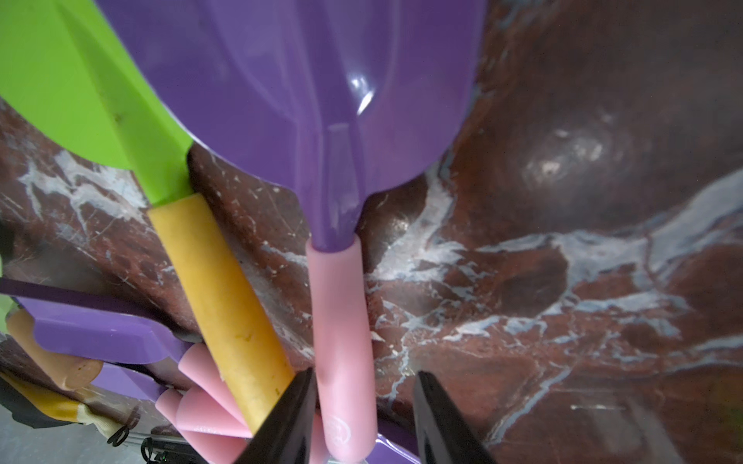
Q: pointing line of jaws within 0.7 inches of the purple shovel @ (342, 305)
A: No.
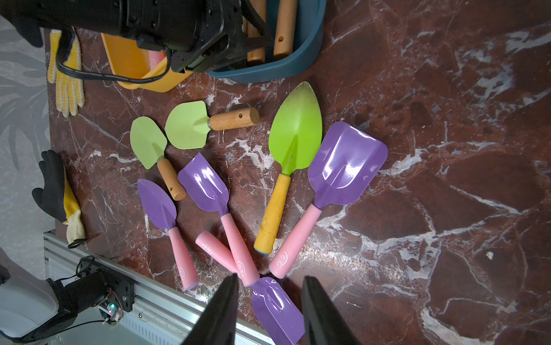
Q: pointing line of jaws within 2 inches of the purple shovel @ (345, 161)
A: No.
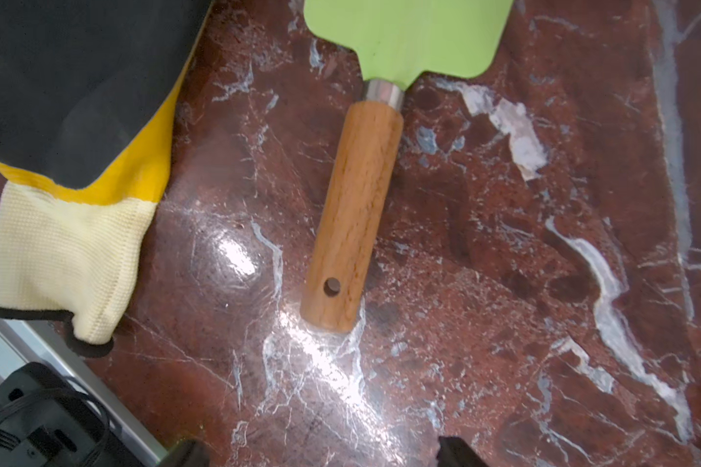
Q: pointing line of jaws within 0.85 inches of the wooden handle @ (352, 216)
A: No.
